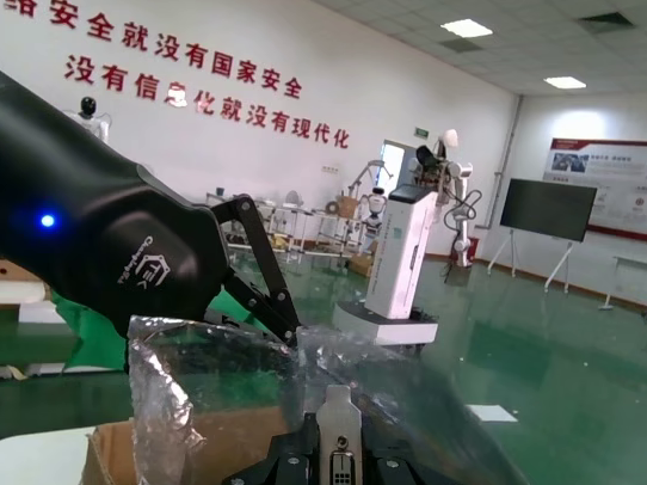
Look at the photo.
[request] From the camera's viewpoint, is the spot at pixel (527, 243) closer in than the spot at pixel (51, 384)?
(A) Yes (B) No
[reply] B
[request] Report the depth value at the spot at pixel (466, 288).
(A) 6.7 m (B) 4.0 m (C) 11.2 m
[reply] A
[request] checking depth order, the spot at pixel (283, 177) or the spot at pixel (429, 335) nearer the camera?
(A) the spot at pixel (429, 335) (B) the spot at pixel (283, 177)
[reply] A
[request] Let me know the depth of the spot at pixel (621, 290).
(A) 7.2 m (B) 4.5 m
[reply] A
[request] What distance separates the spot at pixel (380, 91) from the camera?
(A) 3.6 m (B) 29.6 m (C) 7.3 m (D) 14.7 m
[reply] C
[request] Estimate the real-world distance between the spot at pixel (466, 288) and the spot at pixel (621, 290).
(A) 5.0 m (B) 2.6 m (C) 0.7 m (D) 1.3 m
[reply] B
